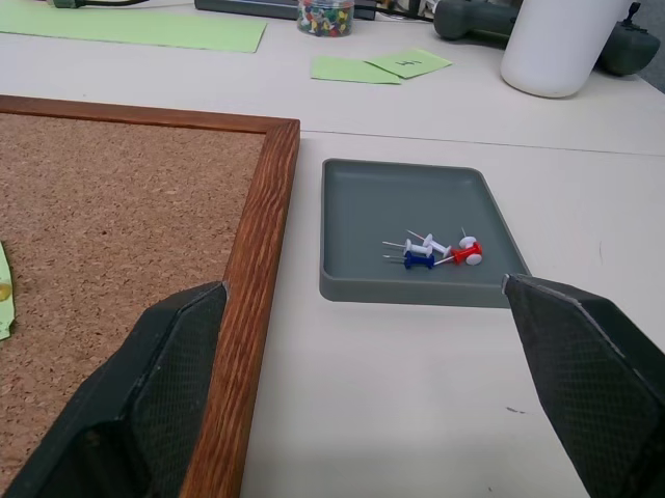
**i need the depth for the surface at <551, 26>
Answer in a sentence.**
Looking through the camera, the surface at <551, 26> is about 33.8 cm away.

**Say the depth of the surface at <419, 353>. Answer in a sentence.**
The surface at <419, 353> lies at roughly 16.0 cm from the camera.

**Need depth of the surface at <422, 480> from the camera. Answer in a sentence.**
Seen from the camera, the surface at <422, 480> lies at a depth of 12.3 cm.

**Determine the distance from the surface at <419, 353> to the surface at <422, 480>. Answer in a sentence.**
The straight-line distance between the surface at <419, 353> and the surface at <422, 480> is 4.7 cm.

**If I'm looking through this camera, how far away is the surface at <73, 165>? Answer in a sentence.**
The surface at <73, 165> is at a depth of 20.7 cm.

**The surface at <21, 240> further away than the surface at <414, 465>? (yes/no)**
yes

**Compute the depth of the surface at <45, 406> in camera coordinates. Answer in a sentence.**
The camera sees the surface at <45, 406> at a depth of 12.0 cm.

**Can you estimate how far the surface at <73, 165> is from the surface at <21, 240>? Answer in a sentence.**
The surface at <73, 165> lies at a distance from the surface at <21, 240> of about 5.6 cm.

